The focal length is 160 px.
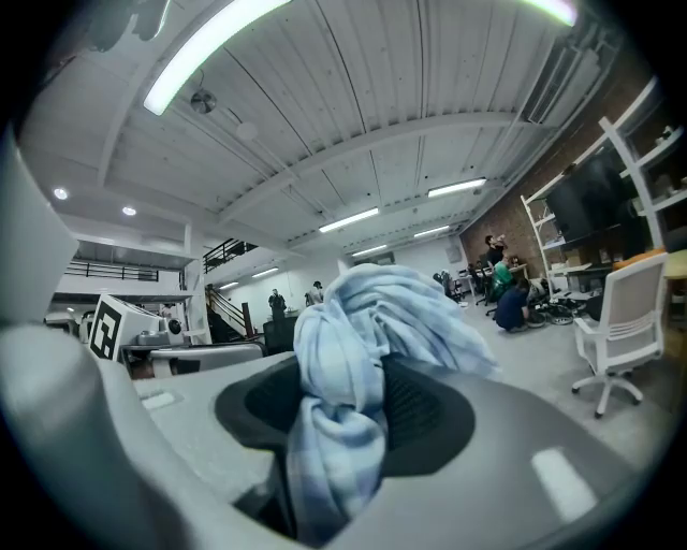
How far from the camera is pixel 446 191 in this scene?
2.636 metres

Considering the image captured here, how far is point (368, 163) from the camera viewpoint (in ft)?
7.303

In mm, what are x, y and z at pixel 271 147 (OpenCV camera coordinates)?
(-915, -1578, 1594)

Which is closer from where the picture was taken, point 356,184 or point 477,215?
point 356,184

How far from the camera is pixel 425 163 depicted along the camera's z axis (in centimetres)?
234.1

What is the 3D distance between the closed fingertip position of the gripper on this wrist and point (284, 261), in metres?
5.169

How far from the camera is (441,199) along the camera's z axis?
11.456 ft

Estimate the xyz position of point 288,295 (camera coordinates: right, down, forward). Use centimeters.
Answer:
(-174.5, 63.2, 479.4)

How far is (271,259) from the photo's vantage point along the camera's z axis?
4518mm

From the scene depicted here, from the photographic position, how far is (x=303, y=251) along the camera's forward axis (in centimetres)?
479.4

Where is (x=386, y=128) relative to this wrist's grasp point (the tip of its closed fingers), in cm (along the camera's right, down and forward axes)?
(53.1, -189.7, 147.9)

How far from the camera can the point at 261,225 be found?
319.2 cm

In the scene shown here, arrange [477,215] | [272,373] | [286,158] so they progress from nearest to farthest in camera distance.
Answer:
1. [272,373]
2. [286,158]
3. [477,215]

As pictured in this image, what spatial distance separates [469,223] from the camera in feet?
14.486

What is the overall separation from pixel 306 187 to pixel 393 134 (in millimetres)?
1544

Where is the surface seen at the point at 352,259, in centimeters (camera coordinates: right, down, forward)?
(24.5, -52.1, 525.2)

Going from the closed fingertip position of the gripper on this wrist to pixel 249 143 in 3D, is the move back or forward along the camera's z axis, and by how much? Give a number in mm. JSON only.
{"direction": "forward", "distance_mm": 1318}

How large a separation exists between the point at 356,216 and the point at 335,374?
123.76 inches

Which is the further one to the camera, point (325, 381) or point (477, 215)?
point (477, 215)

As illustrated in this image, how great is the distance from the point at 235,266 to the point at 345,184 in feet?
13.767

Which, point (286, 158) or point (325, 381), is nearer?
point (325, 381)

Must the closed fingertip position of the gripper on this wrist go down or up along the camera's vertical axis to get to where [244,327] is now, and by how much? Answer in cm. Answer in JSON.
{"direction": "down", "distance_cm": 160.6}

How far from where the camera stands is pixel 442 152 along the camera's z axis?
2.059 meters

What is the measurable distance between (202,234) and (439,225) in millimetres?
5956

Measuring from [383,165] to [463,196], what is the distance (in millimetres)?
2706

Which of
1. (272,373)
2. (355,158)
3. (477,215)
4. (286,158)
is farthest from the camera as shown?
(477,215)

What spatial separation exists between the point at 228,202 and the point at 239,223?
66.7 centimetres
